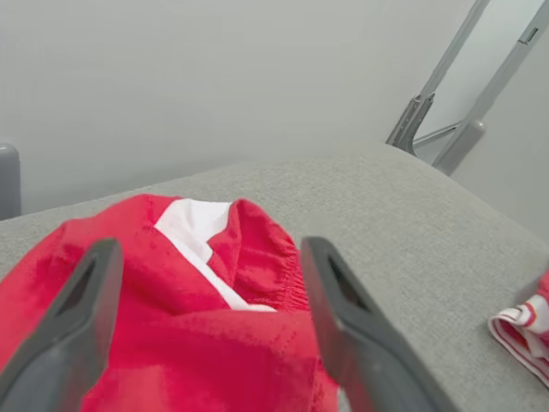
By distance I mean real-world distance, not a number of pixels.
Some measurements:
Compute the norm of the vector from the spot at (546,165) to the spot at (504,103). 6.0 inches.
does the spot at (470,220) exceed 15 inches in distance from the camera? Yes.
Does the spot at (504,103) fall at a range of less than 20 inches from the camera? No.
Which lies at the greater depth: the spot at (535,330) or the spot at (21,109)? The spot at (21,109).
